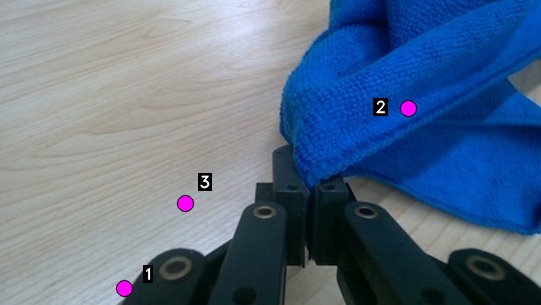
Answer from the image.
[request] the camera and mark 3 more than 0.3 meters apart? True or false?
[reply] False.
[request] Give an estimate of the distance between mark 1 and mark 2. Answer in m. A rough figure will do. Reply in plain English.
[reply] Estimated: 0.12 meters.
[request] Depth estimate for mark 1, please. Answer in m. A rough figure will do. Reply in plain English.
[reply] 0.11 meters or so.
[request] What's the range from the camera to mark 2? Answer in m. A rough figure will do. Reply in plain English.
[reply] It's roughly 0.09 meters from the lens.
